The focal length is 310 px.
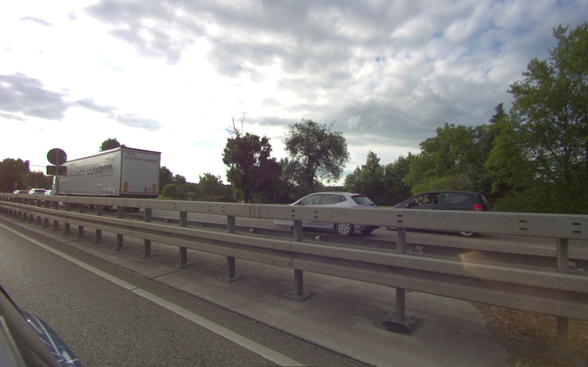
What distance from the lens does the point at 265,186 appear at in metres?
26.4

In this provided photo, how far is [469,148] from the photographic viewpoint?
1848 inches

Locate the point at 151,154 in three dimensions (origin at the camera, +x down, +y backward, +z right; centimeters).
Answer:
(-180, -2051, -925)

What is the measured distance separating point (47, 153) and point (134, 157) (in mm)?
9194

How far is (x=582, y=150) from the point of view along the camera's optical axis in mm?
13114

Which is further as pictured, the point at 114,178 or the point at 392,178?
the point at 392,178

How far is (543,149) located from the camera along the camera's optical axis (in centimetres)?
1555

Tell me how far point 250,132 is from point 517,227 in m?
25.4

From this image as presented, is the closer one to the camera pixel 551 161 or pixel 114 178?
pixel 551 161

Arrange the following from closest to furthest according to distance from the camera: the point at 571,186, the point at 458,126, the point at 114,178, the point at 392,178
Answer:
1. the point at 571,186
2. the point at 114,178
3. the point at 458,126
4. the point at 392,178

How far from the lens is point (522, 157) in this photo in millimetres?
14593

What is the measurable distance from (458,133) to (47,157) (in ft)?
155

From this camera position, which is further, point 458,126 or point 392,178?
point 392,178

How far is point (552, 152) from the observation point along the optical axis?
14.1 m

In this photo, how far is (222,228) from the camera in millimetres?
11302

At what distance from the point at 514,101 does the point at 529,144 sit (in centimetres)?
221

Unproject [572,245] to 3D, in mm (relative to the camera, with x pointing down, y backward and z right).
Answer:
(489, -2444, 2261)

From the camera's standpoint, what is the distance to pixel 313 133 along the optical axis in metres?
22.5

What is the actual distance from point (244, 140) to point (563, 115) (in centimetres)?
1982

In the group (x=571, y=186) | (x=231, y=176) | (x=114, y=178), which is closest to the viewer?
(x=571, y=186)

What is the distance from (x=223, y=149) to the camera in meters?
26.2

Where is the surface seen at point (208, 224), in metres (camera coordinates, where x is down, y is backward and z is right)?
(1.70, -12.54, -3.33)

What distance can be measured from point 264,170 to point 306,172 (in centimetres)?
669
